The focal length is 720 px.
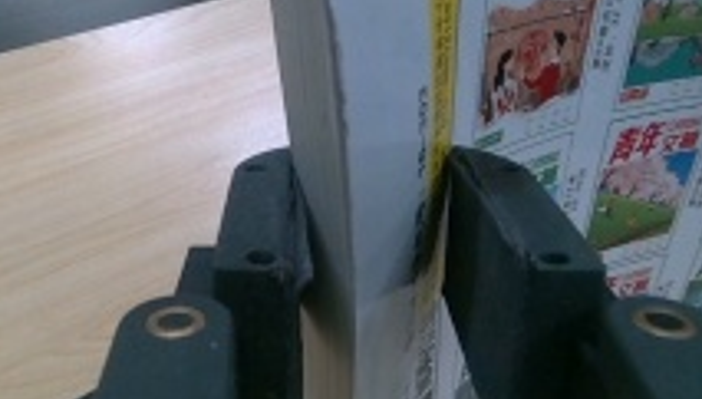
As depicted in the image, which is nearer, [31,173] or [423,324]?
[423,324]

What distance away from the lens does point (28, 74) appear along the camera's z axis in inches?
15.46

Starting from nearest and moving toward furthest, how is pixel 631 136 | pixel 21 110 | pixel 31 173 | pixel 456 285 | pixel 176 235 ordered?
pixel 456 285
pixel 631 136
pixel 176 235
pixel 31 173
pixel 21 110

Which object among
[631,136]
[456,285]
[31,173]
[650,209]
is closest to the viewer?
[456,285]

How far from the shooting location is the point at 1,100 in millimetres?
370

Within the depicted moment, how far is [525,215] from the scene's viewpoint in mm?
84

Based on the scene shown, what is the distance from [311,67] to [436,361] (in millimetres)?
60

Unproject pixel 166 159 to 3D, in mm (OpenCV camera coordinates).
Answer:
(-89, -19, 337)

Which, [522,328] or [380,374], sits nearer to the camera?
[522,328]

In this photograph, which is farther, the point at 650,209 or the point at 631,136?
the point at 650,209

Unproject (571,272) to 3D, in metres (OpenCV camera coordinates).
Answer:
(0.022, 0.007, 0.074)

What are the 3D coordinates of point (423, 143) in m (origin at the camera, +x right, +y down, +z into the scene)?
(0.009, -0.007, 0.089)

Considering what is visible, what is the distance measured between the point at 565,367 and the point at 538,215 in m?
0.017

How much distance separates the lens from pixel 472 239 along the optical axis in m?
0.090

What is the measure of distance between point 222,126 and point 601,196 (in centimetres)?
24.8

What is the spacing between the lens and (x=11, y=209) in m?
0.301

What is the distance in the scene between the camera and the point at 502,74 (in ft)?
0.332

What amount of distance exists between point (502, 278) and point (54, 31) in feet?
5.837

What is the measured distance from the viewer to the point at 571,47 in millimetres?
110

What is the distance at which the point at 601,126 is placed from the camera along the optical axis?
0.430 feet

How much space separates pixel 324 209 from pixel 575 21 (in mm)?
48

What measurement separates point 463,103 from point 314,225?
1.04 inches

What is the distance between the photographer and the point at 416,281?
101mm
